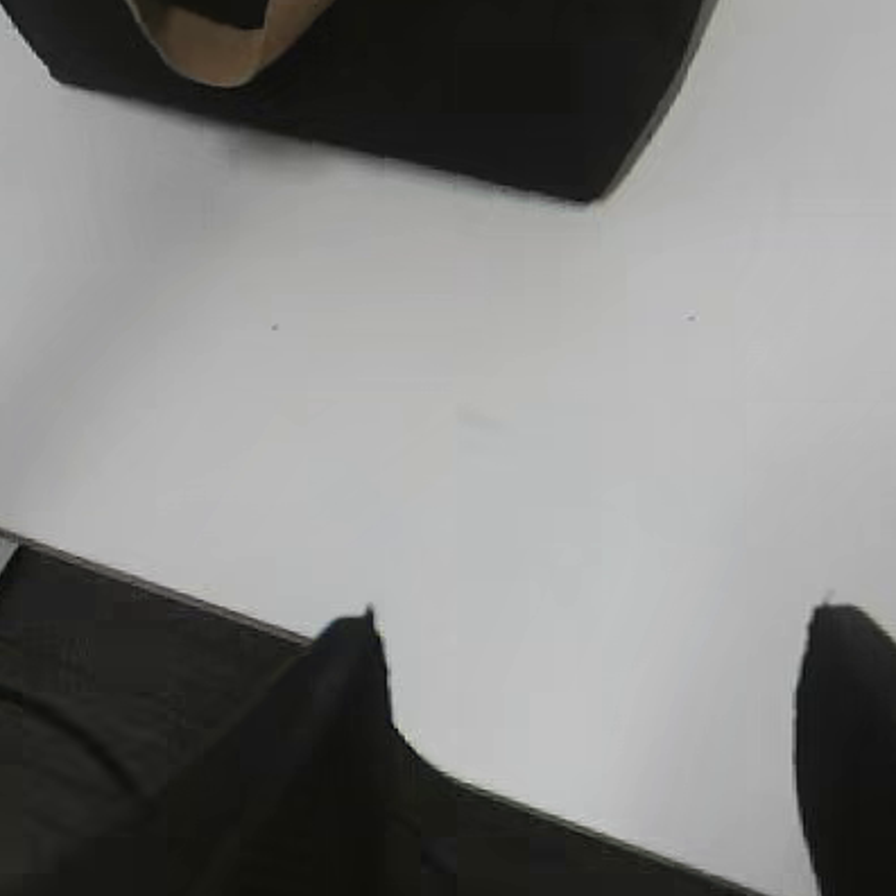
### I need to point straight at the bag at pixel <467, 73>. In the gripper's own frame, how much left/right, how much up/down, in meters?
0.037 meters left, 0.040 meters up

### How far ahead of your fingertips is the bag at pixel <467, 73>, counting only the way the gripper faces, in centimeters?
29.3 centimeters

